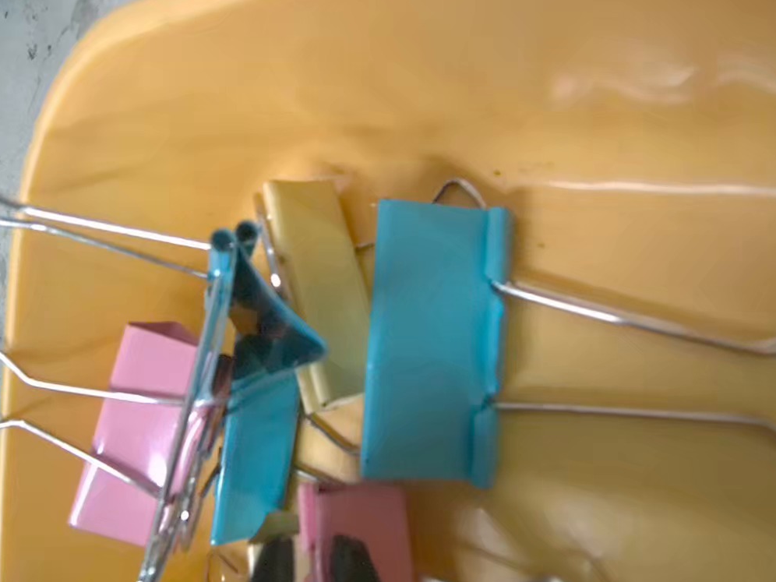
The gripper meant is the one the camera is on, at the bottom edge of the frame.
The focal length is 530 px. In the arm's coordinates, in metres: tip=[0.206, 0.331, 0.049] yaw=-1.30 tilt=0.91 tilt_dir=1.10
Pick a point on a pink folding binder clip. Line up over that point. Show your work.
Pink folding binder clip: at (358, 517)
Where the gripper would land: (380, 543)
Gap right in the image ≈ 0.001 m
Gap up in the image ≈ 0.007 m
Image right, in the arm's axes = (cos(yaw), sin(yaw)) = (cos(-1.30), sin(-1.30)) = (0.267, -0.964)
Image up, in the arm's axes = (-sin(yaw), cos(yaw)) = (0.964, 0.267)
Move = gap right * image right + gap up * image up = 0.001 * (0.267, -0.964) + 0.007 * (0.964, 0.267) = (0.007, 0.001) m
New position = tip + move = (0.206, 0.331) + (0.007, 0.001) = (0.213, 0.332) m
Distance to move = sqrt(0.007^2 + 0.001^2) = 0.007 m
Already lined up (within 0.02 m)? 0.007 < 0.02, so yes
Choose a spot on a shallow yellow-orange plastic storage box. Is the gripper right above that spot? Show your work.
Shallow yellow-orange plastic storage box: at (622, 15)
Where the gripper would land: (380, 543)
Gap right in the image ≈ 0.055 m
Gap up in the image ≈ 0.072 m
Image right, in the arm's axes = (cos(yaw), sin(yaw)) = (cos(-1.30), sin(-1.30)) = (0.267, -0.964)
Image up, in the arm's axes = (-sin(yaw), cos(yaw)) = (0.964, 0.267)
Move = gap right * image right + gap up * image up = 0.055 * (0.267, -0.964) + 0.072 * (0.964, 0.267) = (0.084, -0.034) m
New position = tip + move = (0.206, 0.331) + (0.084, -0.034) = (0.290, 0.297) m
Distance to move = sqrt(0.084^2 + (-0.034)^2) = 0.091 m
Lined up (within 0.02 m)? 0.091 >= 0.02, so no
